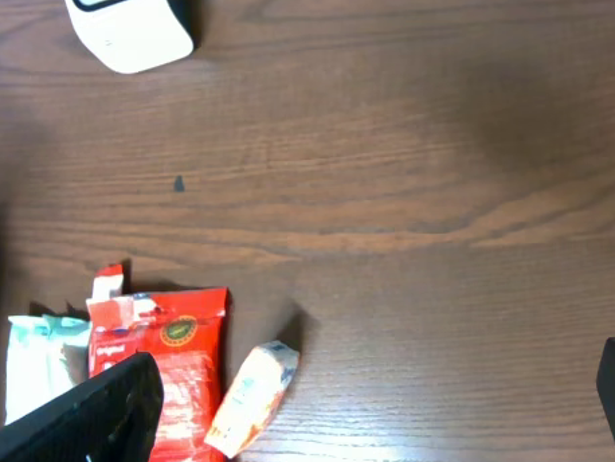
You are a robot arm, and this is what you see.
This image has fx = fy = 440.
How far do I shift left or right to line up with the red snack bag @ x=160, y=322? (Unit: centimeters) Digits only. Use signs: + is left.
17.1
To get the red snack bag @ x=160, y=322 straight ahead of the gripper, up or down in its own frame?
down
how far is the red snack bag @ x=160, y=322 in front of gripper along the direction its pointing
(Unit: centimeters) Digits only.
21.5
